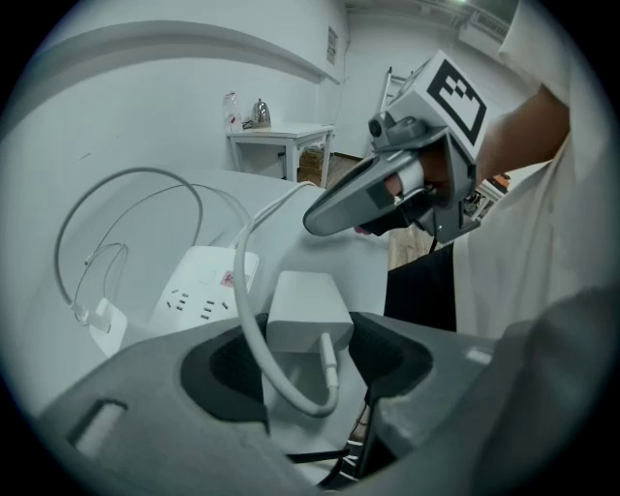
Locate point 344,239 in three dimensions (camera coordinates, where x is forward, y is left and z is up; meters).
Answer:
(0.201, -0.050, 0.008)

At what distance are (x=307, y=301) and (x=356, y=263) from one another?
0.10m

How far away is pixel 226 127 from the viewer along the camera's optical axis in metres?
0.83

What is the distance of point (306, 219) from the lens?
0.439 ft

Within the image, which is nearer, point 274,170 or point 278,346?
point 278,346

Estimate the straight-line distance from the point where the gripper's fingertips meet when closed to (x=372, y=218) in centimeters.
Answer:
8.7

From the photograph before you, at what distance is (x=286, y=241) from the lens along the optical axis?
194 millimetres

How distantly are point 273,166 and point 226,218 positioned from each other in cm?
161.2

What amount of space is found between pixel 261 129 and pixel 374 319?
129.4cm

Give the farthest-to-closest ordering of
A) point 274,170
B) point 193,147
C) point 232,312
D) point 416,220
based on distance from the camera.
point 274,170
point 193,147
point 416,220
point 232,312

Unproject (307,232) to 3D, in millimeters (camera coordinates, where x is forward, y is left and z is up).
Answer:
(206, 2, 17)

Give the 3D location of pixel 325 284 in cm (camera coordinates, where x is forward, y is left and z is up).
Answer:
(10.7, -1.2, -3.0)

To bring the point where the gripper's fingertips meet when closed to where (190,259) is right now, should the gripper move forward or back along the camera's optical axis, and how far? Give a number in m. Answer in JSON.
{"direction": "forward", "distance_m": 0.021}

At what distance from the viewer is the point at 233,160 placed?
3.423ft

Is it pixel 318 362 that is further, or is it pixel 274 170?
pixel 274 170

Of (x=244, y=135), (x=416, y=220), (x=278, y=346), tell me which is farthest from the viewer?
(x=244, y=135)

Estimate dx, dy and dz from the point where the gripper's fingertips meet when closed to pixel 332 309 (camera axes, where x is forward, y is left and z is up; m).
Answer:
(-0.025, -0.007, 0.014)

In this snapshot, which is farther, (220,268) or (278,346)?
(220,268)

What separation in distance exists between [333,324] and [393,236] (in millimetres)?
1515

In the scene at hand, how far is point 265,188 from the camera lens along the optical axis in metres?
0.29

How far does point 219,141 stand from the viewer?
845mm

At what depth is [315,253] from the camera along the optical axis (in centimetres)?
18.4

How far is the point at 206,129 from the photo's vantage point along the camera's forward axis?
707 mm

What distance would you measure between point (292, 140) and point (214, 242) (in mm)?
845

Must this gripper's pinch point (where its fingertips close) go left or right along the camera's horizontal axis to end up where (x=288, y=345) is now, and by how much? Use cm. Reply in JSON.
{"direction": "left", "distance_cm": 2.0}

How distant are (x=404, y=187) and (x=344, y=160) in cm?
321.2

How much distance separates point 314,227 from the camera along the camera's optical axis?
0.430 ft
